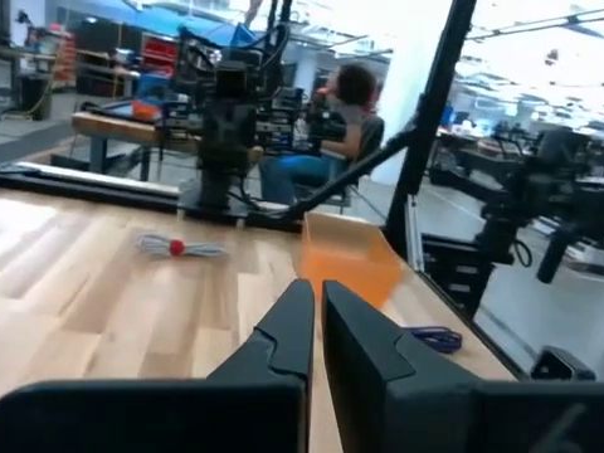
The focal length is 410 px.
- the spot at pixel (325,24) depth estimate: 180.2 inches
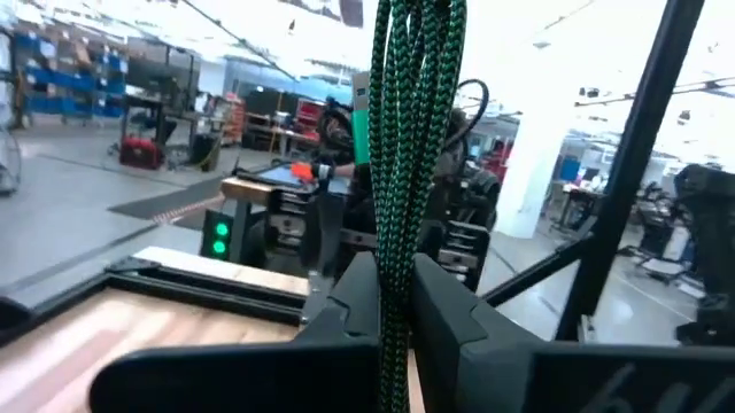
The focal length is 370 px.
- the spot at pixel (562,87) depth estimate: 186.5 inches
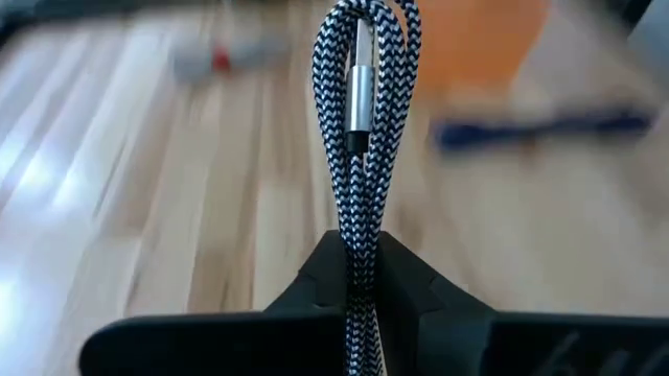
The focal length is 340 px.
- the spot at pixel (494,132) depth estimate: 11.3 inches
